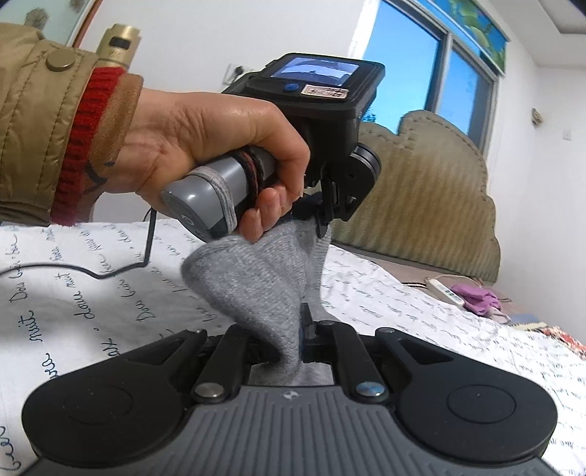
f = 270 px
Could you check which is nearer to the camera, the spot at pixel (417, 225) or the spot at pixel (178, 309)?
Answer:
spot at pixel (178, 309)
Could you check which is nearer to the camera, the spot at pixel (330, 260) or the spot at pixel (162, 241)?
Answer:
spot at pixel (162, 241)
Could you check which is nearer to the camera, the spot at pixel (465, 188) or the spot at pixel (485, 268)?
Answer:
spot at pixel (465, 188)
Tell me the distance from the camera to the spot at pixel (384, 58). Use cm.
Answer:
111
